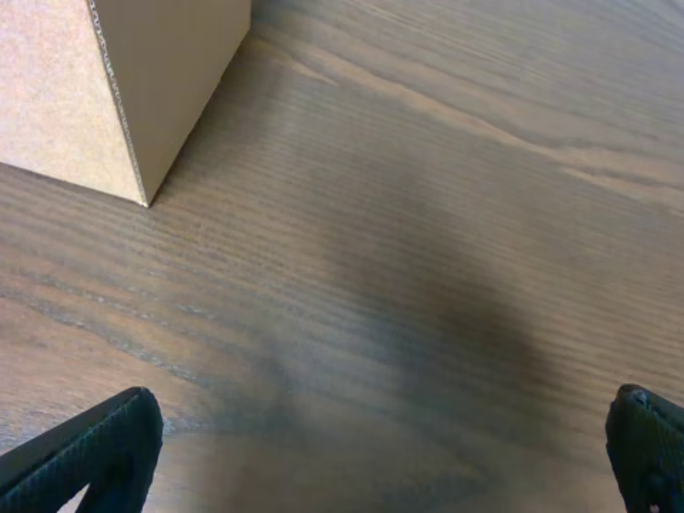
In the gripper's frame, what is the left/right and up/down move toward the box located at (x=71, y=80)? 95 mm to the left, 61 mm up
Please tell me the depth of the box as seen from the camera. 141 mm
